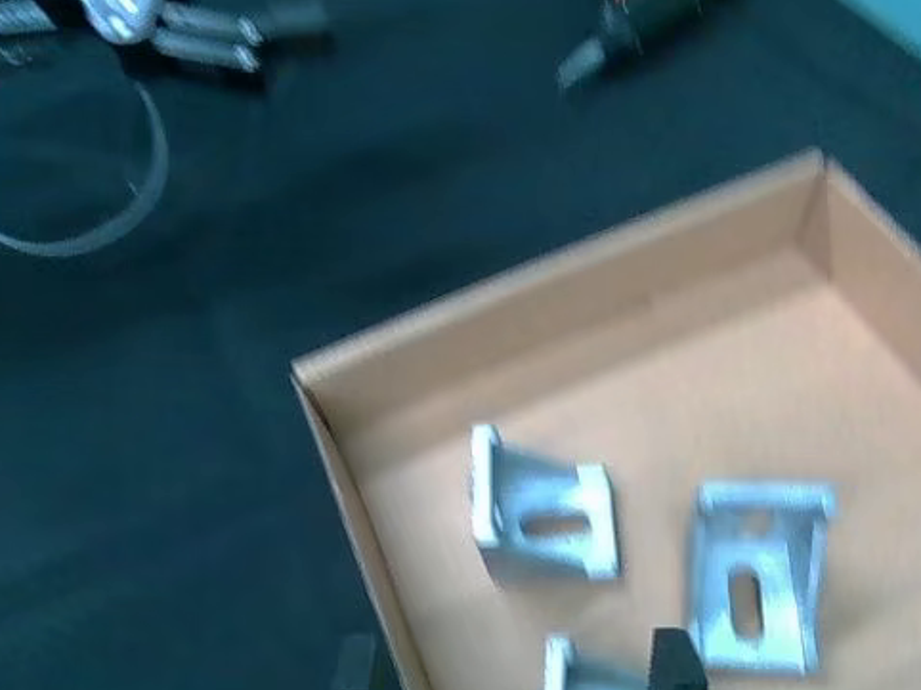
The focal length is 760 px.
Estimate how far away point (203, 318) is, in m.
0.31
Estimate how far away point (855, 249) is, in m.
0.27
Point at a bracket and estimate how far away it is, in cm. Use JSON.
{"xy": [759, 532], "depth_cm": 22.1}
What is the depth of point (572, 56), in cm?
37.0
